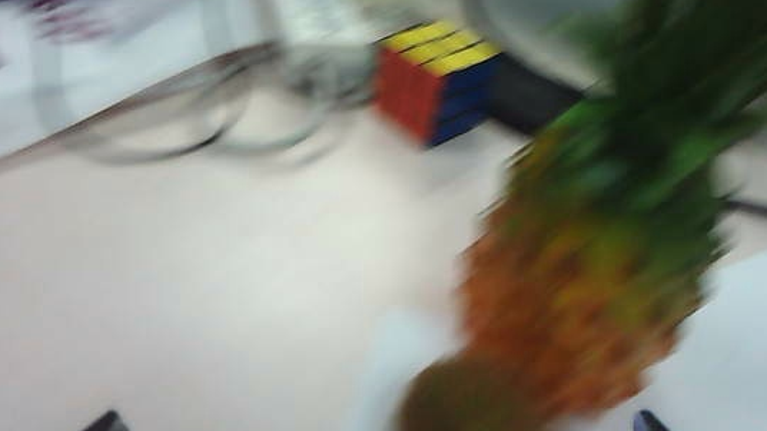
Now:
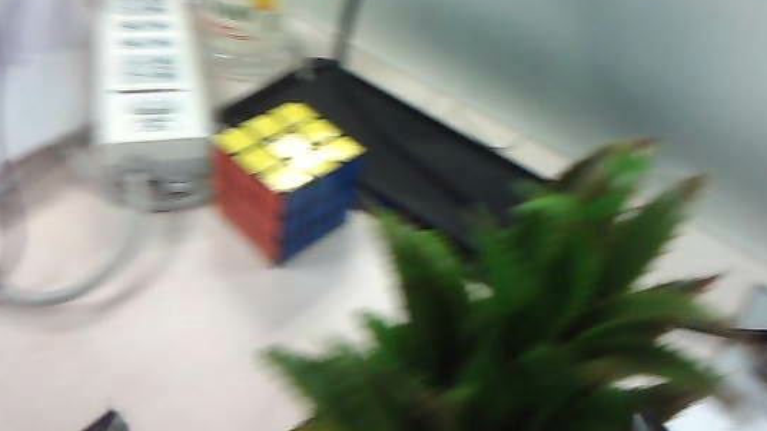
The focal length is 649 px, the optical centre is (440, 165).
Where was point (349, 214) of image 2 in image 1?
[484, 118]
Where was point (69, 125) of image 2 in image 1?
[261, 36]
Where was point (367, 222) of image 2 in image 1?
[499, 126]
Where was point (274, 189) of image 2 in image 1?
[438, 74]
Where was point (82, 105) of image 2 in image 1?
[266, 27]
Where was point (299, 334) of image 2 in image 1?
[459, 188]
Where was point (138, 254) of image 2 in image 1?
[318, 133]
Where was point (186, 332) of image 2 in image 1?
[366, 183]
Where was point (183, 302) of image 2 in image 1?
[360, 165]
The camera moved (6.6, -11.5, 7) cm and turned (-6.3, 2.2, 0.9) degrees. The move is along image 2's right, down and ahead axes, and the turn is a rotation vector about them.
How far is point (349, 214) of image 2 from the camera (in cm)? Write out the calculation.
Match in image 1: (484, 118)
Lens distortion: small
Without the rotation = (484, 118) rotated by (6.3, -2.2, -0.9) degrees = (458, 45)
Parallax in y = 45 - 214 = -169 px
Pixels from centre = 45 - 165 = -120 px
Depth = (focal length * move down - pixels from centre * move ahead) / parallax = (649 * (-11.5) - (-120) * 7) / (-169) = (-7463.5 - (-840)) / (-169) = -6623.5 / (-169) = 39.2 cm
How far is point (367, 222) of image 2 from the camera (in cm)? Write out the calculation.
Match in image 1: (499, 126)
Lens distortion: small
Without the rotation = (499, 126) rotated by (6.3, -2.2, -0.9) degrees = (473, 53)
Parallax in y = 53 - 222 = -169 px
Pixels from centre = 53 - 165 = -112 px
Depth = (focal length * move down - pixels from centre * move ahead) / parallax = (649 * (-11.5) - (-112) * 7) / (-169) = (-7463.5 - (-784)) / (-169) = -6679.5 / (-169) = 39.5 cm
